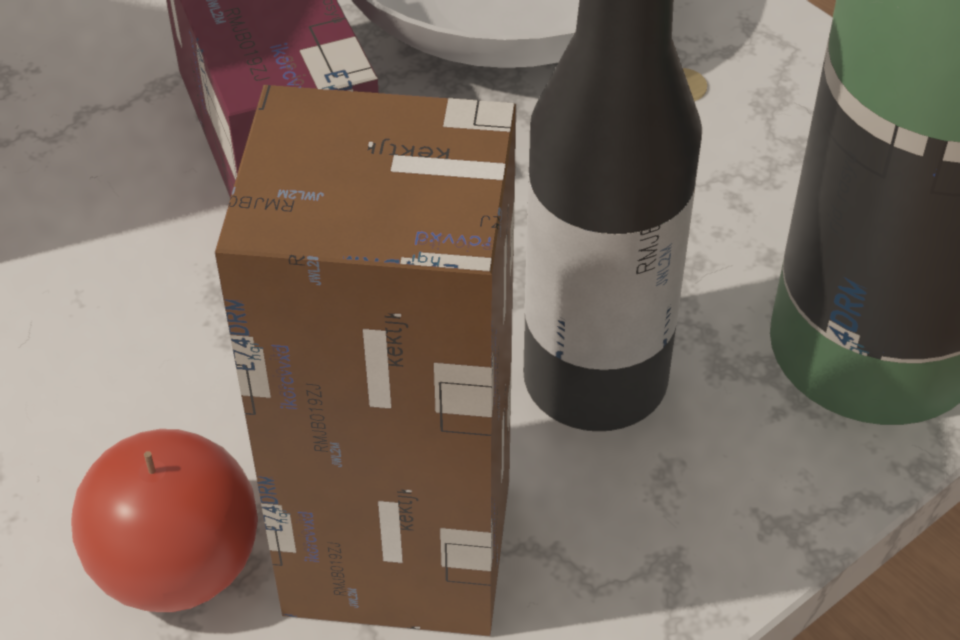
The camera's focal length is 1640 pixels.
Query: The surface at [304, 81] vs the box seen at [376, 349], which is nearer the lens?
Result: the box seen at [376, 349]
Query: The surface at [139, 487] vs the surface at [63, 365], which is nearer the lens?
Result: the surface at [139, 487]
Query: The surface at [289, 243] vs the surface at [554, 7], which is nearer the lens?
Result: the surface at [289, 243]
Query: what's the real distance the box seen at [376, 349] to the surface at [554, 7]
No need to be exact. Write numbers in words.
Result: three hundred eighty-nine millimetres
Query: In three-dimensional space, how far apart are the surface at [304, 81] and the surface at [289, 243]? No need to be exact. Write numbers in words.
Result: two hundred thirty-six millimetres
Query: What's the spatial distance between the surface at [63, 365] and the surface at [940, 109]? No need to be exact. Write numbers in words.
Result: three hundred sixty-five millimetres
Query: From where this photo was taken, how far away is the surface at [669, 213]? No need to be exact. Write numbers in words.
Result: five hundred seventy millimetres
